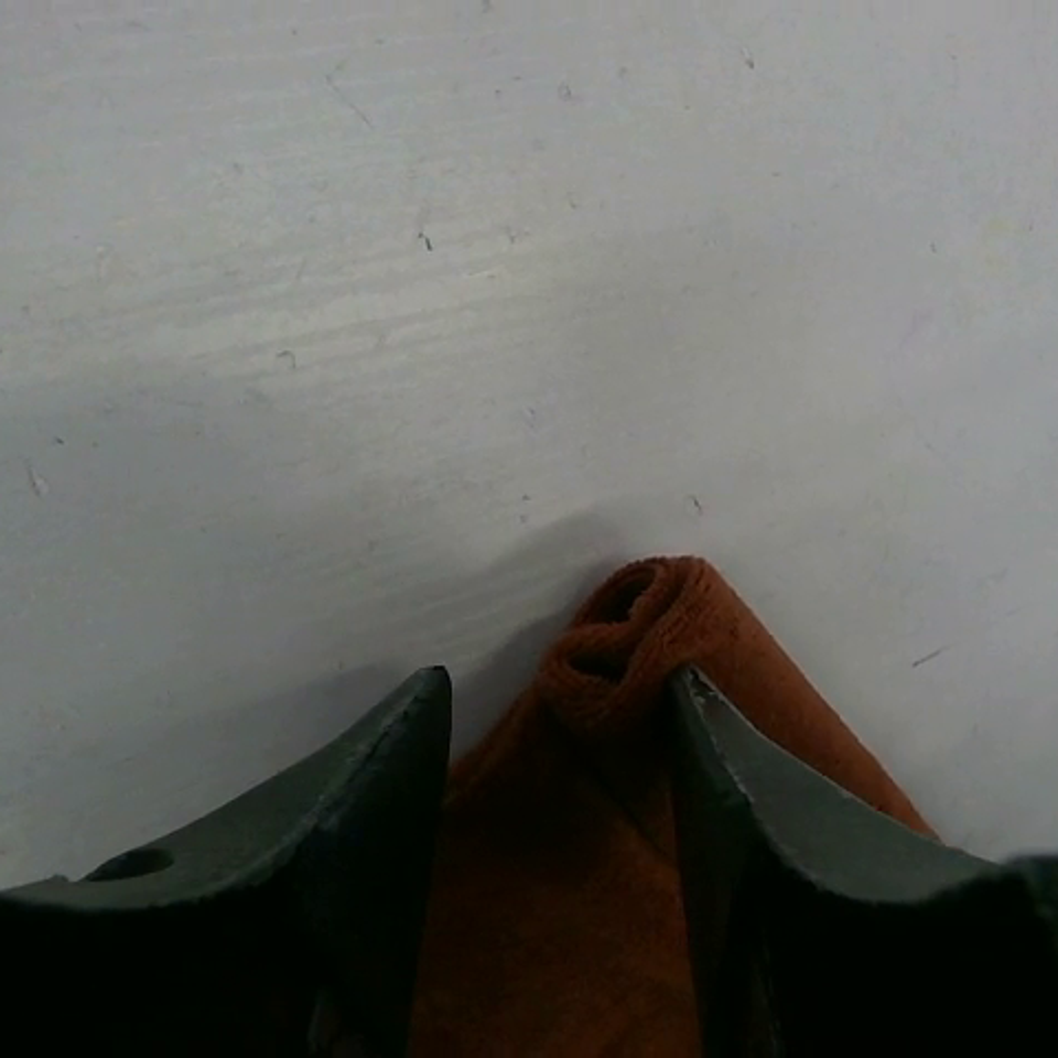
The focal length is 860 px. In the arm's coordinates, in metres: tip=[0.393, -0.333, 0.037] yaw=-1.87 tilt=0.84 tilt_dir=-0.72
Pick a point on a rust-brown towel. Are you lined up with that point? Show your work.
Rust-brown towel: pixel (638, 618)
Where the gripper would land, going straight down: (514, 649)
Offset right in the image ~ 0.021 m
Offset up in the image ~ 0.007 m
Image right, in the arm's axes = (cos(yaw), sin(yaw)) = (cos(-1.87), sin(-1.87)) = (-0.295, -0.956)
Image up, in the arm's axes = (-sin(yaw), cos(yaw)) = (0.956, -0.295)
Move = offset right * image right + offset up * image up = 0.021 * (-0.295, -0.956) + 0.007 * (0.956, -0.295) = (0.000, -0.022) m
New position = tip + move = (0.393, -0.333) + (0.000, -0.022) = (0.393, -0.355) m
Distance to move = sqrt(0.000**2 + (-0.022)**2) = 0.022 m
Lined up (within 0.02 m)? 0.022 >= 0.02, so no
